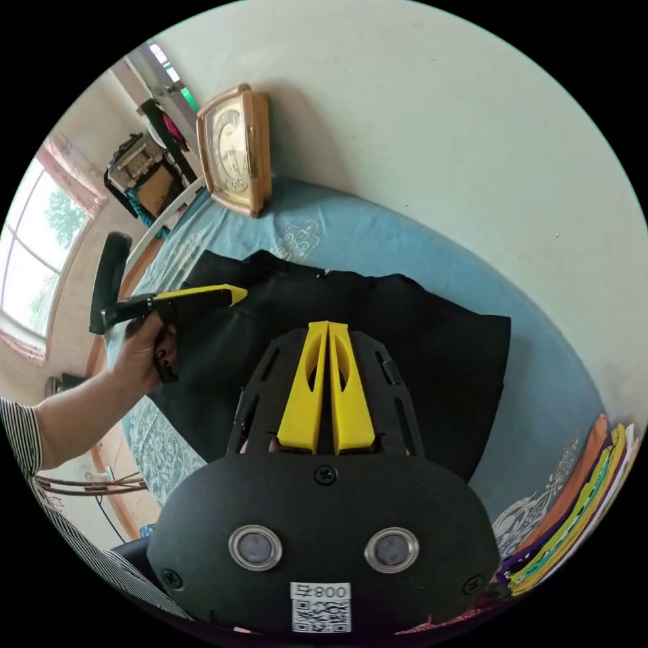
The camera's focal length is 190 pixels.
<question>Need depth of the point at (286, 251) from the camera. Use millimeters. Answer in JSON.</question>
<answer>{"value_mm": 395}</answer>
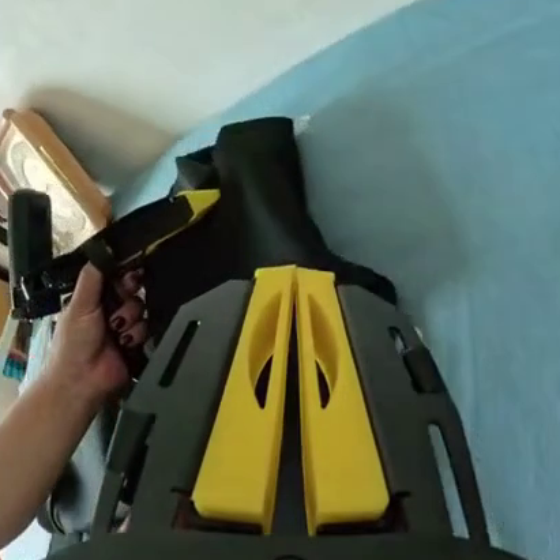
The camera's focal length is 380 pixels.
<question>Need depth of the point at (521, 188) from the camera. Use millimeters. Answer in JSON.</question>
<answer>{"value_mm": 219}</answer>
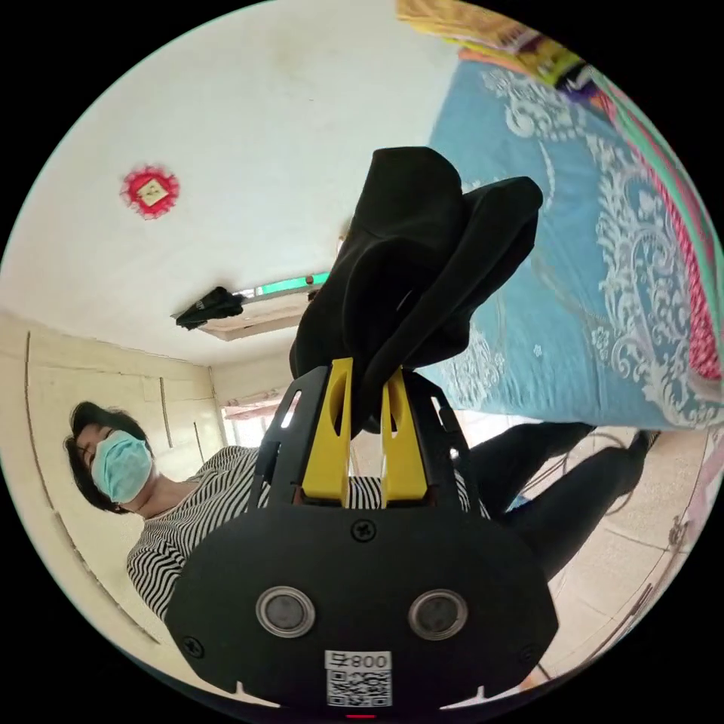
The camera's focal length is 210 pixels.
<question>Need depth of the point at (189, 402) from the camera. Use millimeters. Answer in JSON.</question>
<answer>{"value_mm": 2614}</answer>
